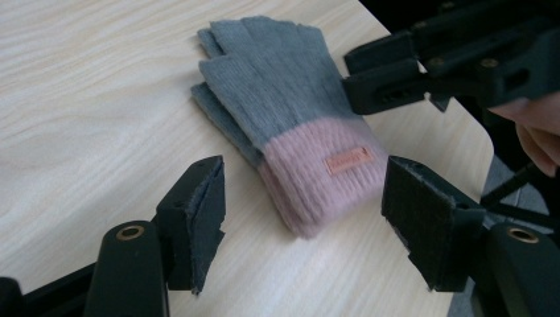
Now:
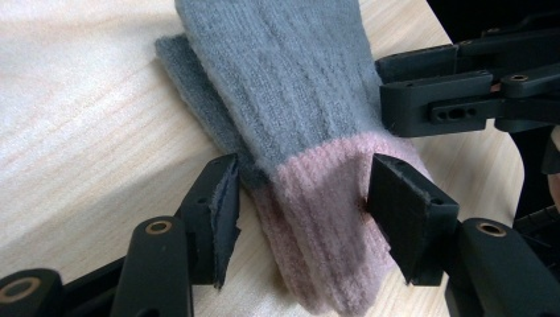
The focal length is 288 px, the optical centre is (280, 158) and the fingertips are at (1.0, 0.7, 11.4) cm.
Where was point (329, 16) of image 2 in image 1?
[298, 53]
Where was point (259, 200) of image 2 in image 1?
[262, 171]
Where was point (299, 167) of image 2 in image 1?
[277, 143]
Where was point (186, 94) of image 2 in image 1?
[211, 115]
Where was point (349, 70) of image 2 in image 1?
[314, 86]
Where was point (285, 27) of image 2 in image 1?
[266, 66]
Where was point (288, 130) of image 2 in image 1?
[271, 124]
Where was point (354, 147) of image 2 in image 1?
[316, 126]
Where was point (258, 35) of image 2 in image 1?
[248, 74]
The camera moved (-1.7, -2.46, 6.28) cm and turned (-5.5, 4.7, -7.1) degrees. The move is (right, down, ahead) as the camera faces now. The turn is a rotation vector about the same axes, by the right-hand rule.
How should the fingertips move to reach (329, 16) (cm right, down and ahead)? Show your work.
Same point in image 1: (298, 53)
Lens distortion: small
With the camera's turn undone = (298, 53) rotated by (5.5, -4.7, 7.1) degrees = (290, 23)
Disparity in x = 290 − 329 = -39 px
Pixels from centre = 290 − 280 = 10 px
Depth = (focal length × move right − pixels from centre × move ahead) ÷ disparity = (288 × (-1.7) − 10 × 6.28) ÷ (-39) = (-489.6 − 62.8) ÷ (-39) = -552.4 ÷ (-39) = 14.2 cm
Right of the camera = (x − centre x) × depth ÷ focal length = (329 − 280) × 14.2 ÷ 288 = 2.4 cm
Down from the camera = (y − centre y) × depth ÷ focal length = (16 − 158) × 14.2 ÷ 288 = -7.0 cm
Offset = (right, down, depth) − fingertips = (2.4, -7.0, 14.2) − (1.0, 0.7, 11.4) = (1.4, -7.7, 2.8) cm
Between the fingers? no
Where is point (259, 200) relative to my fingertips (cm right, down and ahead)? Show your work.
Same point in image 1: (262, 171)
Lens distortion: small
With the camera's turn undone = (262, 171) rotated by (5.5, -4.7, 7.1) degrees = (238, 140)
Disparity in y = 140 − 200 = -60 px
Pixels from centre = 140 − 158 = -18 px
Depth = (focal length × move down − pixels from centre × move ahead) ÷ disparity = (288 × (-2.46) − (-18) × 6.28) ÷ (-60) = (-708.48 − (-113.04)) ÷ (-60) = -595.44 ÷ (-60) = 9.9 cm
Right of the camera = (x − centre x) × depth ÷ focal length = (259 − 280) × 9.9 ÷ 288 = -0.7 cm
Down from the camera = (y − centre y) × depth ÷ focal length = (200 − 158) × 9.9 ÷ 288 = 1.4 cm
Offset = (right, down, depth) − fingertips = (-0.7, 1.4, 9.9) − (1.0, 0.7, 11.4) = (-1.7, 0.7, -1.5) cm
Between the fingers? yes
